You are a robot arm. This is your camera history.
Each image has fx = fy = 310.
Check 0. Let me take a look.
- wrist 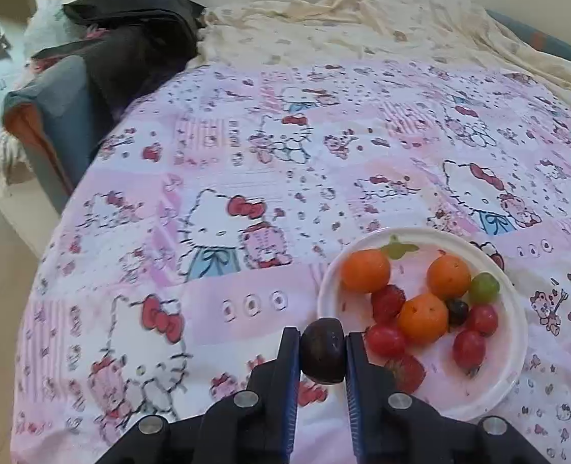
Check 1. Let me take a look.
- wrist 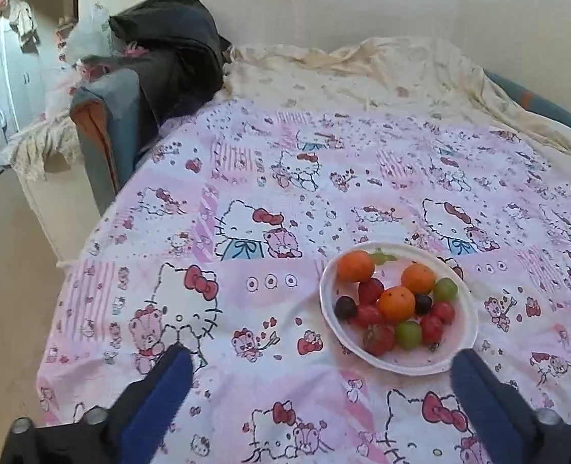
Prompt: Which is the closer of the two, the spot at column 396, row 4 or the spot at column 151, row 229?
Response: The spot at column 151, row 229

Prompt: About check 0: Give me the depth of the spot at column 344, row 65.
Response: Roughly 70.4 cm

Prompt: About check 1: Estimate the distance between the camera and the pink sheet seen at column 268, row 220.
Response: Roughly 45.0 cm

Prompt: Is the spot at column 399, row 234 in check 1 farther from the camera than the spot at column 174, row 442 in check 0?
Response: Yes

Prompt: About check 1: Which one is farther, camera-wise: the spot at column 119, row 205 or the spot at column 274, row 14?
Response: The spot at column 274, row 14

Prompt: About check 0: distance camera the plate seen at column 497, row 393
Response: Roughly 18.3 cm

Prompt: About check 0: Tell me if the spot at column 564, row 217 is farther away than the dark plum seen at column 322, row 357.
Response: Yes

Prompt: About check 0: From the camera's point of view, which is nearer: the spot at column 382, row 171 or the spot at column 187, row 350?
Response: The spot at column 187, row 350

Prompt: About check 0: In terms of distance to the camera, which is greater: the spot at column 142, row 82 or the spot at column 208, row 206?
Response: The spot at column 142, row 82

